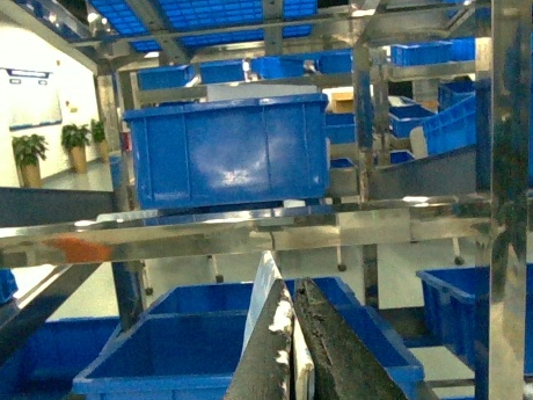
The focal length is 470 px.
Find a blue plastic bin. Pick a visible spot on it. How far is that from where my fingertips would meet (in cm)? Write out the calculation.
Where the fingertips would meet: pixel (288, 295), depth ≈ 10.0 cm
Blue plastic bin: pixel (234, 151), depth ≈ 79.7 cm
Ahead = object depth − fingertip depth = 79.7 − 10.0 = 69.7 cm
Right of the fingertips ≈ -3.2 cm
Down from the fingertips ≈ -9.0 cm
Straight-line distance = √(ahead² + right² + down²) = √(69.7² + (-3.2)² + (-9.0)²) = 70.4 cm
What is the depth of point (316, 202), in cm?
81.8
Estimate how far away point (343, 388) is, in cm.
7.0
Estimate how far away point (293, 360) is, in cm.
8.4
